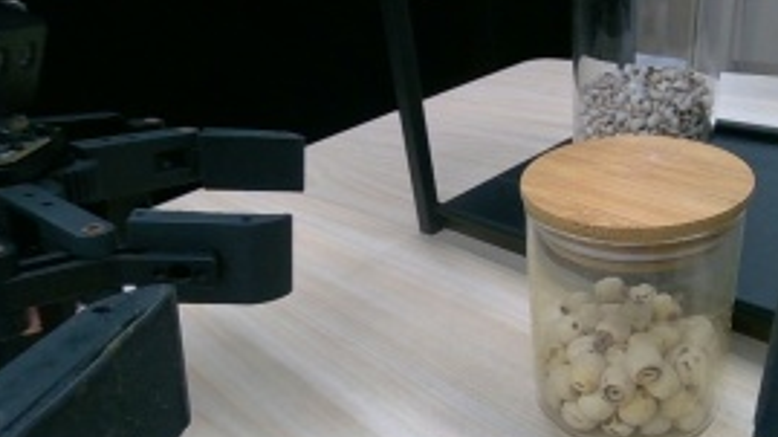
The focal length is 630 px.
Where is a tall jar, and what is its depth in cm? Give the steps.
Location: (643, 65)
Opposite edges: (574, 30), (704, 30)
Span in the image = 704 - 574 = 130 px
Real span ≈ 5.6 cm
Depth = focal length * real span / span in the image = 630 * 5.6 / 130 = 27.1 cm
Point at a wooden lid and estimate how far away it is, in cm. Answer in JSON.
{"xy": [637, 189], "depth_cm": 19.5}
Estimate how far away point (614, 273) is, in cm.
18.7
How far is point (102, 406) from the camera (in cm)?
7.2
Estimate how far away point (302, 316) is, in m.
0.304
